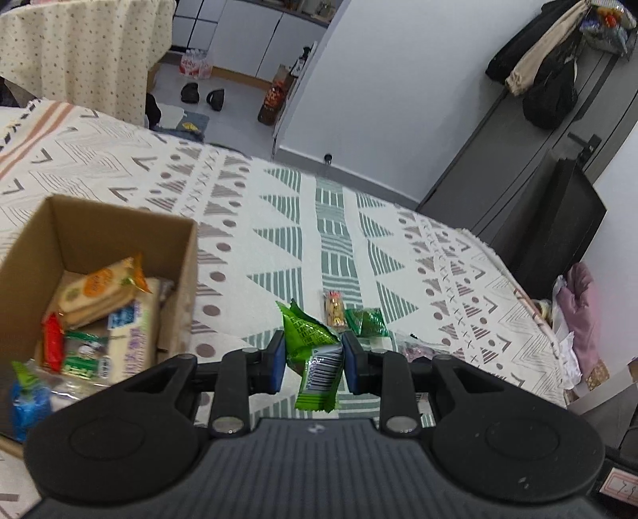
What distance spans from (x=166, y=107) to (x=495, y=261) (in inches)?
70.98

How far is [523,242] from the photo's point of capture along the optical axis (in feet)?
2.187

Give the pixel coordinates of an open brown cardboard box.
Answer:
[187,255]

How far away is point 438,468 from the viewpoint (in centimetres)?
4.5

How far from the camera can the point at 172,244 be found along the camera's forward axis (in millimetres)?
235

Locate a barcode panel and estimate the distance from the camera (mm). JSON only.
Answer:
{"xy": [323, 370], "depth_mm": 128}

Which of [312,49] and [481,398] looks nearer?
[481,398]

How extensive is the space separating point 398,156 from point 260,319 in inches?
57.28

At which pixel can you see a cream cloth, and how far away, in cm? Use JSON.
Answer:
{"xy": [278, 223], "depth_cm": 43.4}

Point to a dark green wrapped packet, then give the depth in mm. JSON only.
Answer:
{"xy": [367, 321], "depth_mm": 334}

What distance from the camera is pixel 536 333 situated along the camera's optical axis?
46.7 cm

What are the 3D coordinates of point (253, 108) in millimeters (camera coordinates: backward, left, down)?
(-1819, 431, -1094)

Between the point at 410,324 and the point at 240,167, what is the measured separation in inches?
14.60

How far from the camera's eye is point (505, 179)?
1131 millimetres

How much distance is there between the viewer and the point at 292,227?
0.440 metres

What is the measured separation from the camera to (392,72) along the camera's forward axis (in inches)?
45.30

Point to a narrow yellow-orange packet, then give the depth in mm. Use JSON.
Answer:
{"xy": [335, 311], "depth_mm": 347}

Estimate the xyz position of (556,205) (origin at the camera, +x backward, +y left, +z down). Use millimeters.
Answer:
(-567, -627, -160)

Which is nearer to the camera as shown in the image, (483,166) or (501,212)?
(501,212)

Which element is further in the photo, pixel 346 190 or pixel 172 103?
pixel 172 103

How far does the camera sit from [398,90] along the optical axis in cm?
122.0

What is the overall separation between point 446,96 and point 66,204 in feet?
5.185
